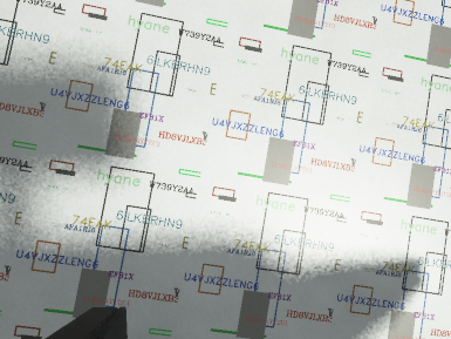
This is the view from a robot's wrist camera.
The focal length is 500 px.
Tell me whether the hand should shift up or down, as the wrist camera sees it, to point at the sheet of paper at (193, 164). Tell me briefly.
Move up in the image.
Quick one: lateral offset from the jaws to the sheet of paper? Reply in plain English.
4.4 centimeters left to line up with the sheet of paper.
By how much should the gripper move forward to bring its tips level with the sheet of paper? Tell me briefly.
That'd be 5.0 centimeters.
